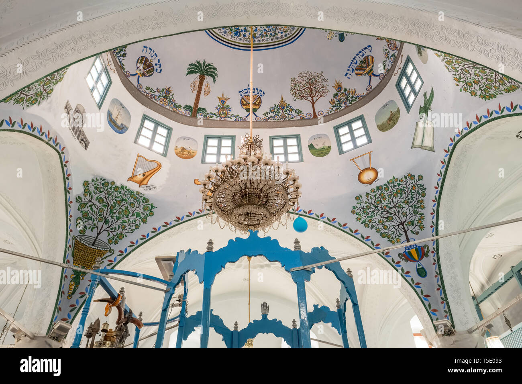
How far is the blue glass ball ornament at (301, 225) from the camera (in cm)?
481.6
